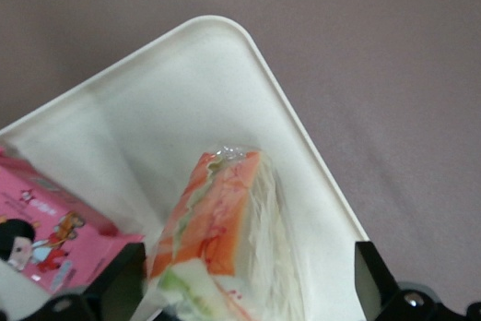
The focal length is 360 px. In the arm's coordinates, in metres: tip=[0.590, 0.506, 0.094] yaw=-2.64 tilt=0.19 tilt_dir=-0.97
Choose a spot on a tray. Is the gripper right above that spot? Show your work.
Tray: pixel (281, 124)
Where the gripper would land: (253, 245)
Error right in the picture ≈ 0.012 m
Error up in the picture ≈ 0.059 m
Picture right, in the arm's axes = (cos(yaw), sin(yaw)) = (cos(-2.64), sin(-2.64)) = (-0.877, -0.481)
Picture up, in the arm's axes = (-sin(yaw), cos(yaw)) = (0.481, -0.877)
Move = error right * picture right + error up * picture up = 0.012 * (-0.877, -0.481) + 0.059 * (0.481, -0.877) = (0.018, -0.058) m
Target = tip + move = (0.590, 0.506) + (0.018, -0.058) = (0.608, 0.448) m
Length of the move = sqrt(0.018^2 + (-0.058)^2) = 0.061 m
Lined up (within 0.02 m)? 0.061 >= 0.02, so no
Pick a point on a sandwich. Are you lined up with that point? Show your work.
Sandwich: pixel (227, 243)
Where the gripper would land: (253, 245)
Error right in the picture ≈ -0.009 m
Error up in the picture ≈ 0.004 m
Picture right, in the arm's axes = (cos(yaw), sin(yaw)) = (cos(-2.64), sin(-2.64)) = (-0.877, -0.481)
Picture up, in the arm's axes = (-sin(yaw), cos(yaw)) = (0.481, -0.877)
Move = error right * picture right + error up * picture up = -0.009 * (-0.877, -0.481) + 0.004 * (0.481, -0.877) = (0.010, 0.001) m
Target = tip + move = (0.590, 0.506) + (0.010, 0.001) = (0.600, 0.507) m
Length of the move = sqrt(0.010^2 + 0.001^2) = 0.010 m
Lined up (within 0.02 m)? 0.010 < 0.02, so yes
